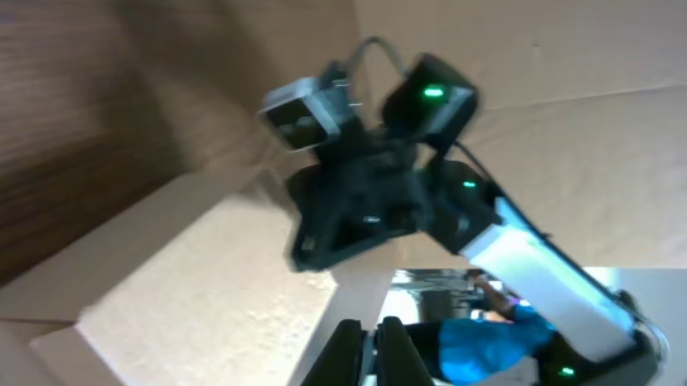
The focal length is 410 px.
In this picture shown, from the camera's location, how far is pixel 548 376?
42.1cm

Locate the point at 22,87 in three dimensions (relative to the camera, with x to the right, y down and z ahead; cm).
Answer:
(-20.9, -6.8, 27.8)

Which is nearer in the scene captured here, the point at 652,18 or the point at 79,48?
the point at 79,48

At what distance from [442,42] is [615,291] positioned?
1.988 ft

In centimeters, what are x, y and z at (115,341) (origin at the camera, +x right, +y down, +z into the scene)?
(-11.5, 7.5, 21.2)

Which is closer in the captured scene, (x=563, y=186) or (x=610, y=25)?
(x=610, y=25)

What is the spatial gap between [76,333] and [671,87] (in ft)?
3.136

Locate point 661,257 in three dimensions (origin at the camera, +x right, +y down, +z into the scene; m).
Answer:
(0.700, 0.142, 0.858)

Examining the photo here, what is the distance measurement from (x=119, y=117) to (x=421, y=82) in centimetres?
24.6

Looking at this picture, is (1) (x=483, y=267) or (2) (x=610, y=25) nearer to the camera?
(1) (x=483, y=267)

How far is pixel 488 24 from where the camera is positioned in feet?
2.637

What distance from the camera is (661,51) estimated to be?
28.36 inches

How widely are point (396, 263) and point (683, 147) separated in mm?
659

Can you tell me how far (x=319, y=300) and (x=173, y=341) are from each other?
0.478 feet

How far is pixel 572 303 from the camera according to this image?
0.371 metres

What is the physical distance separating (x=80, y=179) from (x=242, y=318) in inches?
6.14

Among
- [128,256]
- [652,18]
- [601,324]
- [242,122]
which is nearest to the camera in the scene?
[128,256]

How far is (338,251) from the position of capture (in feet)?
0.871

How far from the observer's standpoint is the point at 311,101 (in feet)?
0.900

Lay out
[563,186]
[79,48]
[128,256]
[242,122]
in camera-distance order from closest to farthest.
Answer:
[128,256], [79,48], [242,122], [563,186]

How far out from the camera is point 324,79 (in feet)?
0.931

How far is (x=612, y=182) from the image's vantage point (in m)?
0.834

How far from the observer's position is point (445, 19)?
82.8 centimetres
